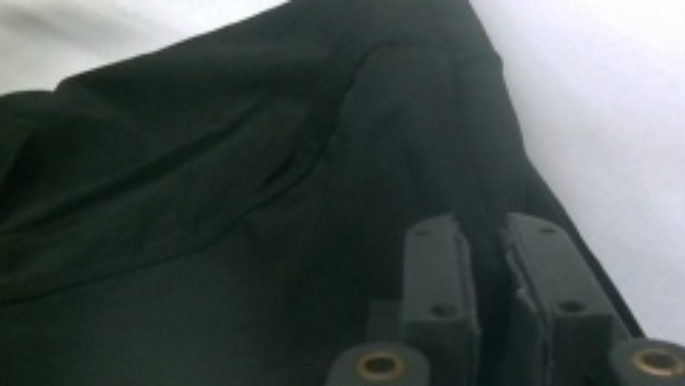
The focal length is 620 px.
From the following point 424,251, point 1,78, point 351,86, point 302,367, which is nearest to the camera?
point 424,251

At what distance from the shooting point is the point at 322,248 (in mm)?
183

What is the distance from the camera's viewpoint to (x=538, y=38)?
0.230 meters

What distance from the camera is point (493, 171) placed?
0.175 m

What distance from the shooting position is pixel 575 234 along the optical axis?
170mm

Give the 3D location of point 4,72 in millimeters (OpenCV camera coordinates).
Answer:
(-149, -53, 300)

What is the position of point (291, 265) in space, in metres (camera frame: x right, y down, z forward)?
(-0.014, 0.021, 0.184)

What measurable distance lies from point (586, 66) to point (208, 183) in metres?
0.138

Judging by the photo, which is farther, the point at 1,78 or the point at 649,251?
the point at 1,78

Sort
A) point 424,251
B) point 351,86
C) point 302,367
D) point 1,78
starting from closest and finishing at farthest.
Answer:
1. point 424,251
2. point 302,367
3. point 351,86
4. point 1,78

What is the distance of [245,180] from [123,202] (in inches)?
1.63

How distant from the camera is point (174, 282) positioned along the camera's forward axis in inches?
7.53

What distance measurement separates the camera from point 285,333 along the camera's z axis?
0.566ft

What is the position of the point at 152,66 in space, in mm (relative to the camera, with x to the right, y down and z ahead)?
(-70, -47, 246)

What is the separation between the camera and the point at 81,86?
0.829 ft

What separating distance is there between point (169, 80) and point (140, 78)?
0.013 meters

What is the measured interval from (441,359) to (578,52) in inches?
6.99

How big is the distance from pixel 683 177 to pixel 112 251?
179 mm

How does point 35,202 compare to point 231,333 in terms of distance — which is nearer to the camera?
point 231,333

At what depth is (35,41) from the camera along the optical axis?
30.9 cm

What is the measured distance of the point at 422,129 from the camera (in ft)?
0.622

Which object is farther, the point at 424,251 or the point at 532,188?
the point at 532,188

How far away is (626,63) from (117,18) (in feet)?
0.742
